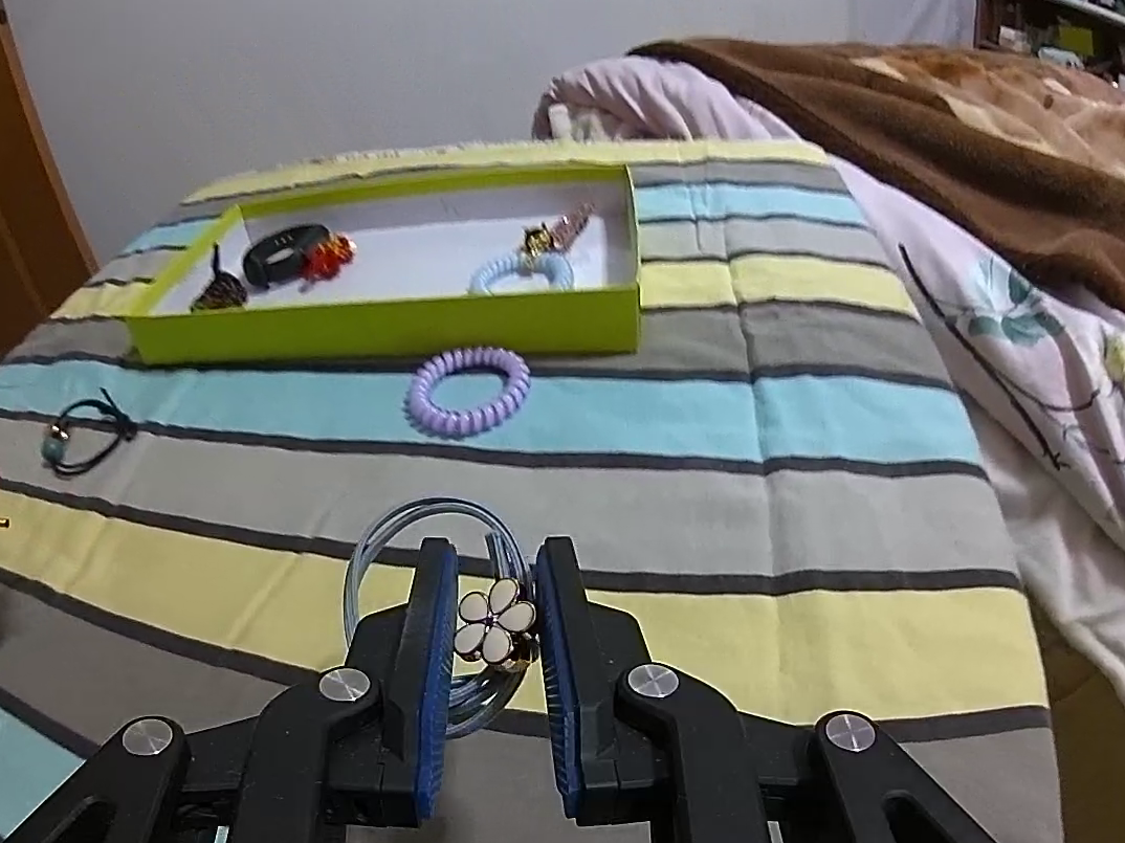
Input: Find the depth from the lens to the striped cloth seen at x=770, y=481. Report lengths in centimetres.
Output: Approximately 21.4 centimetres
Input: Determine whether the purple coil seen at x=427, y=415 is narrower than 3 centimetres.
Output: No
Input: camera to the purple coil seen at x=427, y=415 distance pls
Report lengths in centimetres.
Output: Approximately 26.1 centimetres
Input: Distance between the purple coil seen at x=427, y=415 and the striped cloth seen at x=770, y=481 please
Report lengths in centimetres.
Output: Approximately 13.6 centimetres
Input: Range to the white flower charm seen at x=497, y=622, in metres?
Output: Approximately 0.112 metres
